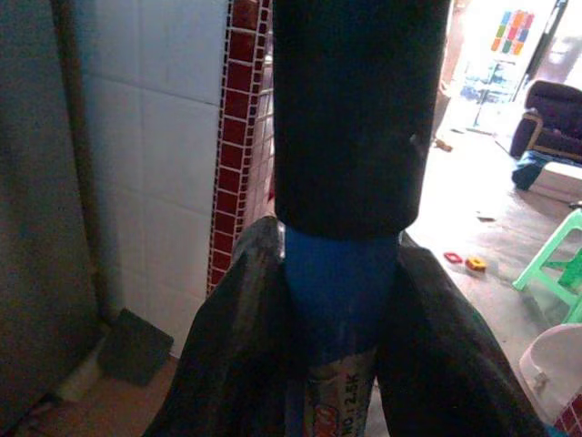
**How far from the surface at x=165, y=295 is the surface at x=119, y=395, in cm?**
About 26.5 centimeters apart.

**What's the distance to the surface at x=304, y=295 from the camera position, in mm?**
It's 67 millimeters away.

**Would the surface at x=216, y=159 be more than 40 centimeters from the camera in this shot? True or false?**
true

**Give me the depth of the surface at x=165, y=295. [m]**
It's roughly 0.956 meters from the lens.

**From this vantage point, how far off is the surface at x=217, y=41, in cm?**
65.8 centimeters.

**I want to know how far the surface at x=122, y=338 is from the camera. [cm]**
It's 98.6 centimeters away.

